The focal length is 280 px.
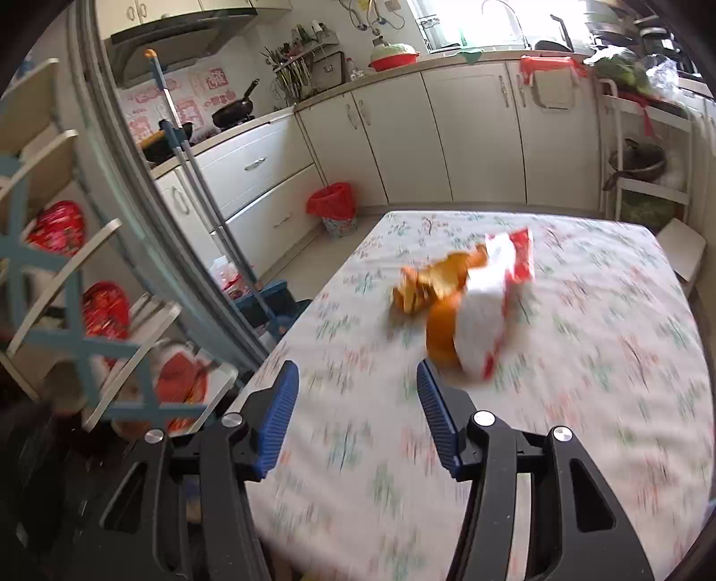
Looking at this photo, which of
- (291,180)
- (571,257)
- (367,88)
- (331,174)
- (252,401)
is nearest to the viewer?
(252,401)

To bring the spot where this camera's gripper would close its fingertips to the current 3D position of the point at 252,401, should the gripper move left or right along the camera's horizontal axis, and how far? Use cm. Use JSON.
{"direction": "left", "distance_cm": 3.9}

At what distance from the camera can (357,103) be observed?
108.1 centimetres

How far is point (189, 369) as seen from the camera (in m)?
0.433

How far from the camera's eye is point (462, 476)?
0.062 meters

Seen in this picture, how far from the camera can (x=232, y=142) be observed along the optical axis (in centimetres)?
101.2

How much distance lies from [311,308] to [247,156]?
1.110 meters

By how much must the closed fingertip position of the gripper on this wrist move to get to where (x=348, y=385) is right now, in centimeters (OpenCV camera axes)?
(-1.0, 4.4, 12.1)

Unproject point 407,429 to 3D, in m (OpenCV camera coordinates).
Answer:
(0.039, 0.103, 0.199)

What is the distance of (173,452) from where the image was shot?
61 mm

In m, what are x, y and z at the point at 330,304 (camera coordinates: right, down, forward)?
(-0.034, 0.005, 0.351)

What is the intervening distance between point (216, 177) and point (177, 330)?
849mm

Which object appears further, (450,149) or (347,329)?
(450,149)

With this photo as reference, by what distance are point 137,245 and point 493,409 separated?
63.2cm

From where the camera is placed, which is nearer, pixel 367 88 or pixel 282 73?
pixel 367 88

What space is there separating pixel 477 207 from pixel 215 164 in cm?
122.0

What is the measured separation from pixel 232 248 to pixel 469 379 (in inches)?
27.24

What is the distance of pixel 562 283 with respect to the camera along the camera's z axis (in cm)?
24.8

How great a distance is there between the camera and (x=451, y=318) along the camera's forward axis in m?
0.226

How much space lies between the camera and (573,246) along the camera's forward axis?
28.0cm

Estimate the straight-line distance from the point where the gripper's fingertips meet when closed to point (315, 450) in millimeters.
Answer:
124

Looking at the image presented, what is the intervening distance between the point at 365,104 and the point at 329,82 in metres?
0.604

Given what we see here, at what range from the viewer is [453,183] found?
3.829 ft

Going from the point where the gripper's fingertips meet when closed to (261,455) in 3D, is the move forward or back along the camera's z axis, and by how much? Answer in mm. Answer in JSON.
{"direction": "back", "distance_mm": 63}

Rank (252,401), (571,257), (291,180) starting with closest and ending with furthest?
(252,401), (571,257), (291,180)

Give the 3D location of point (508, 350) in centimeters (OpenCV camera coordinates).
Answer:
(13.6, 4.6, 22.0)
